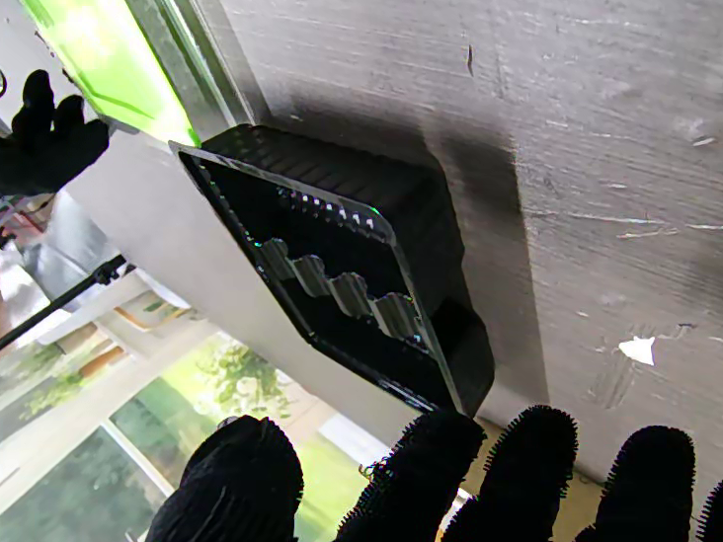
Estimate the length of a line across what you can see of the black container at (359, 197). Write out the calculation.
Actual size: about 15.3 cm
Opposite edges: (286, 132), (478, 407)
Size in the image = sqrt((478 - 286)^2 + (407 - 132)^2) = 335 px
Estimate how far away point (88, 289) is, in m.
1.124
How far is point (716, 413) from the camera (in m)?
0.191
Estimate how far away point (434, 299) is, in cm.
20.4
